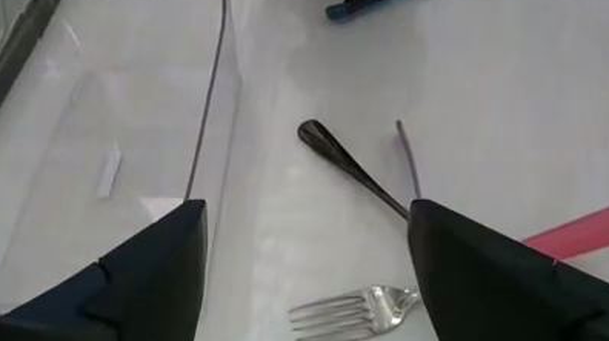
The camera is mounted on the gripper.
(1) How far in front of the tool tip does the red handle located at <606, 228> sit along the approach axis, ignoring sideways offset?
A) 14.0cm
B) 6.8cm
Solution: A) 14.0cm
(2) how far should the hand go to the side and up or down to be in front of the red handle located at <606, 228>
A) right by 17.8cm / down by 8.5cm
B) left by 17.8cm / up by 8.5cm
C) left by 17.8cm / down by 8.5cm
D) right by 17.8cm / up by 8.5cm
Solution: A) right by 17.8cm / down by 8.5cm
